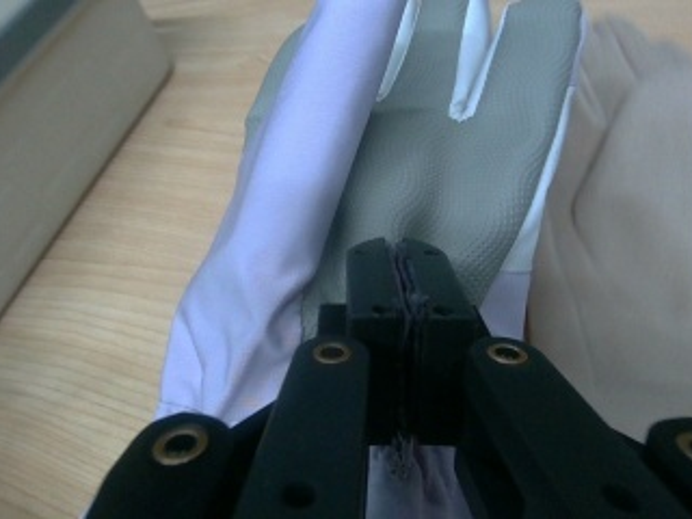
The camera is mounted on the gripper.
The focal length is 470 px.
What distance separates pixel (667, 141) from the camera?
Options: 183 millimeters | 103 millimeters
183 millimeters
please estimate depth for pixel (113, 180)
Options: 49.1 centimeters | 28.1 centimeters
28.1 centimeters
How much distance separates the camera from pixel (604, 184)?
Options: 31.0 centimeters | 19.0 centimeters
19.0 centimeters
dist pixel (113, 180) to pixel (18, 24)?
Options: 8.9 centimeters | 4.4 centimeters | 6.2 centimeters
8.9 centimeters
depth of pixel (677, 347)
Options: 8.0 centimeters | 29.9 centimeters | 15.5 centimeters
15.5 centimeters
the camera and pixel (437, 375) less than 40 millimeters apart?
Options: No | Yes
No
